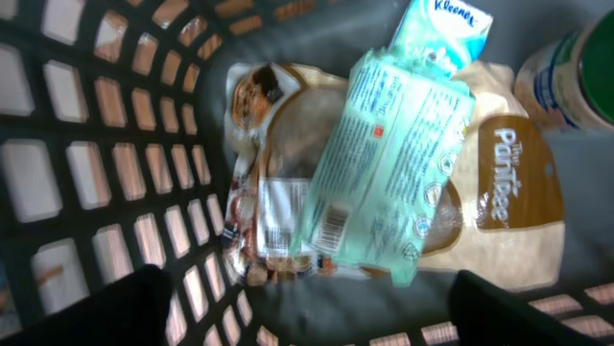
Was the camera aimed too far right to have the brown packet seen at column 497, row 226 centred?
No.
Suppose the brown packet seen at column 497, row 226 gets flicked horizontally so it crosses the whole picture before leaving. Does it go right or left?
Left.
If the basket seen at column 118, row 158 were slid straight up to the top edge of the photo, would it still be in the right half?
No.
